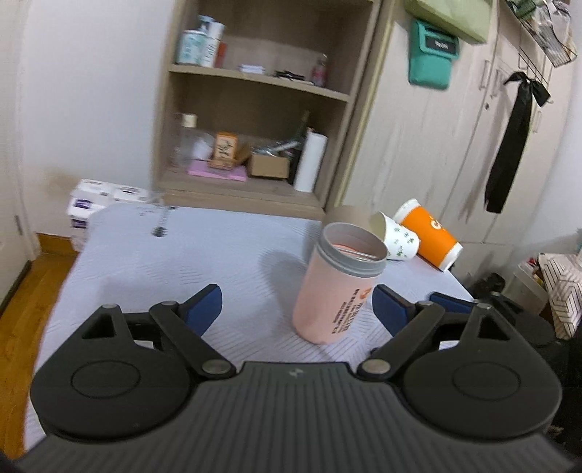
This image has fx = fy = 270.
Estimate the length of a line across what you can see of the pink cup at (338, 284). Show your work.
Actual size ≈ 12.1 cm
Endpoints: (315, 344), (361, 227)
Size in pixels = sqrt((361 - 315)^2 + (344 - 227)^2) = 126 px
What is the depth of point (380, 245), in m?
0.234
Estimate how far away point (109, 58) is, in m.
0.677
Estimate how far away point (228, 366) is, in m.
0.061
